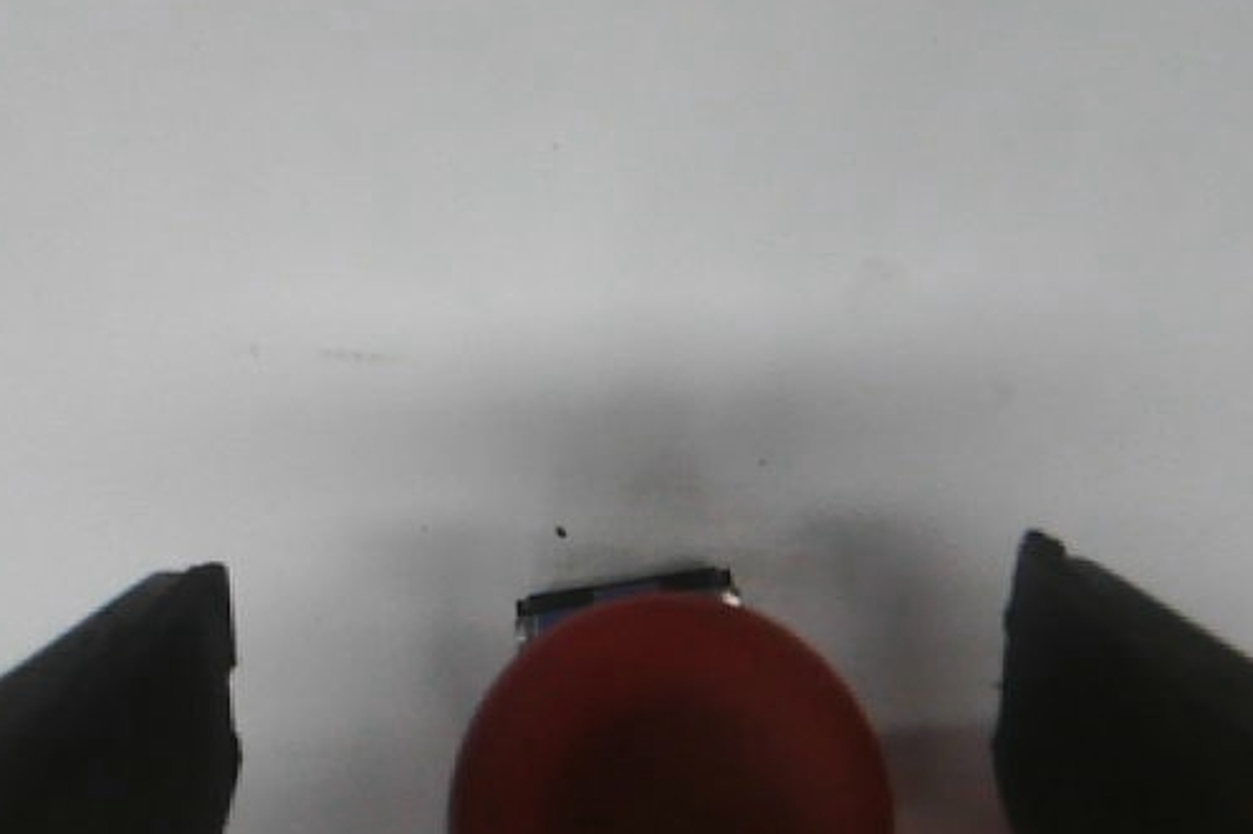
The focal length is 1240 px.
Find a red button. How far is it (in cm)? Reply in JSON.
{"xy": [673, 807], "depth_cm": 10.8}
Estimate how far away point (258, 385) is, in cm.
19.1
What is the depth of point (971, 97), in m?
0.204
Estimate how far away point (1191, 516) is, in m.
0.193
